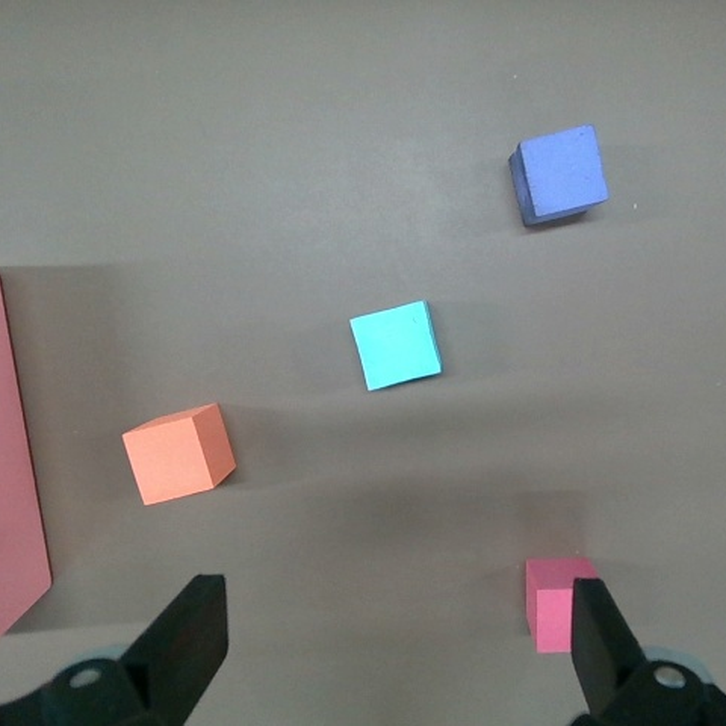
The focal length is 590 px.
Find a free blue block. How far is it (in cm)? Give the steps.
Location: (557, 167)
Edge pixels: (514, 186), (601, 164)
Span in the image = sqrt((601 - 514)^2 + (186 - 164)^2) = 90 px
Actual span ≈ 7.1 cm
Distance = focal length * actual span / span in the image = 590 * 7.1 / 90 = 46.5 cm
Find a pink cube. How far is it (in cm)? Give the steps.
Location: (549, 578)
Edge pixels: (562, 558), (562, 651)
Span in the image = 651 - 558 = 93 px
Actual span ≈ 7.9 cm
Distance = focal length * actual span / span in the image = 590 * 7.9 / 93 = 50.1 cm
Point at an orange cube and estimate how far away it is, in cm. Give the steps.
Location: (180, 452)
Edge pixels: (132, 467), (227, 442)
Span in the image = sqrt((227 - 132)^2 + (467 - 442)^2) = 98 px
Actual span ≈ 7.8 cm
Distance = focal length * actual span / span in the image = 590 * 7.8 / 98 = 47.0 cm
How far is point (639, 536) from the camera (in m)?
0.556
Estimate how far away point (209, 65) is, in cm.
49.5
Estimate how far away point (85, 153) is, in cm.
50.2
